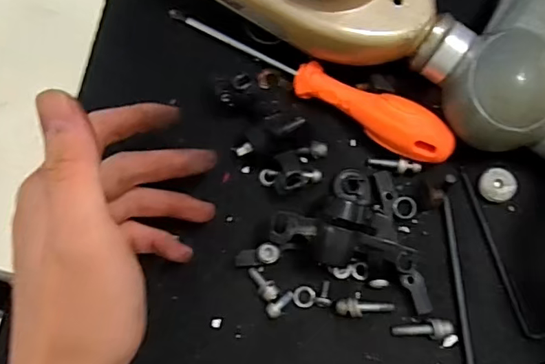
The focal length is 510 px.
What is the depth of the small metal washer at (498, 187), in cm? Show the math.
Opposite edges: (477, 185), (518, 185)
Actual size across the view ≈ 2.6 cm
Apparent size = 518 - 477 = 41 px
Distance from the camera = focal length * actual size / apparent size = 510 * 2.6 / 41 = 32.3 cm
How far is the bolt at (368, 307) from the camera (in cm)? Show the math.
Opposite edges: (334, 307), (395, 307)
Actual size across the view ≈ 3.5 cm
Apparent size = 395 - 334 = 61 px
Distance from the camera = focal length * actual size / apparent size = 510 * 3.5 / 61 = 29.3 cm
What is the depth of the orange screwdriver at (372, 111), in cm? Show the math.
Opposite edges: (169, 10), (453, 152)
Actual size across the view ≈ 20.5 cm
Apparent size = sqrt((453 - 169)^2 + (152 - 10)^2) = 318 px
Distance from the camera = focal length * actual size / apparent size = 510 * 20.5 / 318 = 32.9 cm
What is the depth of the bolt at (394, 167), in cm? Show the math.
Opposite edges: (368, 165), (422, 166)
Actual size across the view ≈ 3.4 cm
Apparent size = sqrt((422 - 368)^2 + (166 - 165)^2) = 54 px
Distance from the camera = focal length * actual size / apparent size = 510 * 3.4 / 54 = 32.1 cm
